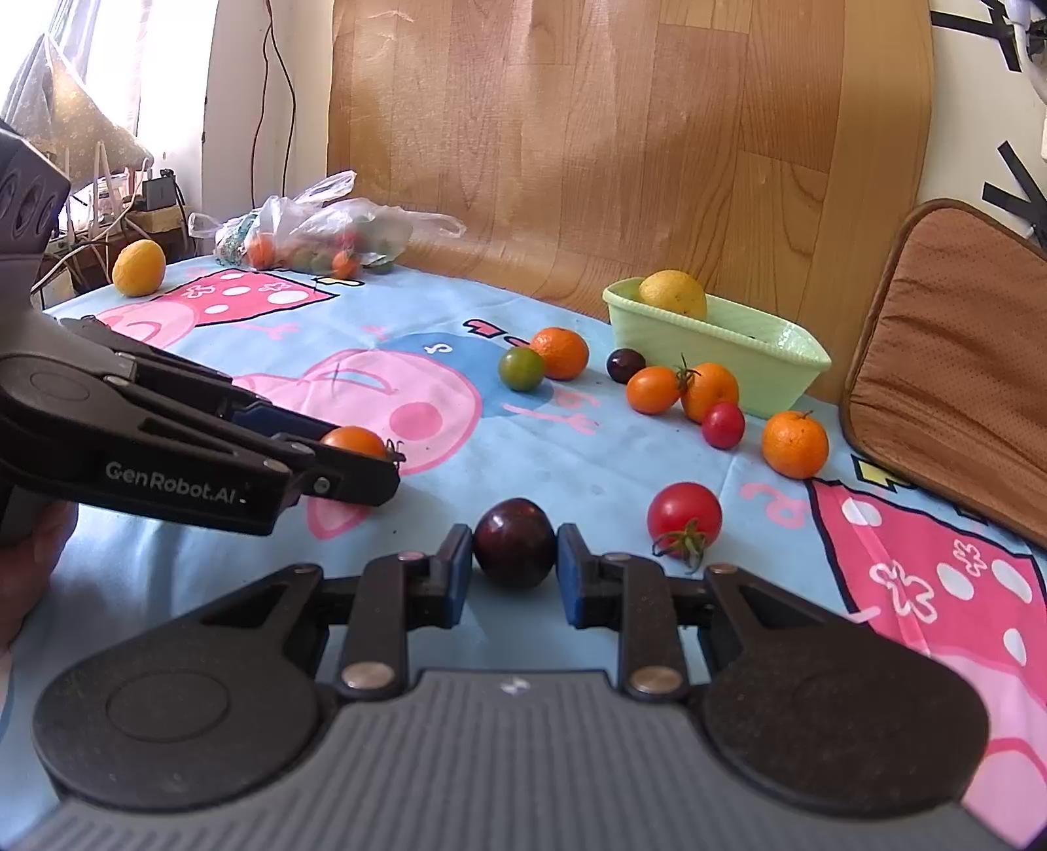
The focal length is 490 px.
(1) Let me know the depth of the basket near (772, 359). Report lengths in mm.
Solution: 276 millimetres
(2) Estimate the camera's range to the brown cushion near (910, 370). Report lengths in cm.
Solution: 33.0 centimetres
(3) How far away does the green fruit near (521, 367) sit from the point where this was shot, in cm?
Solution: 27.8 centimetres
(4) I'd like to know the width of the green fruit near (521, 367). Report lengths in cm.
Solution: 2.7 centimetres
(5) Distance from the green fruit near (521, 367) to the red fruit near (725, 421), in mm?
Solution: 119 millimetres
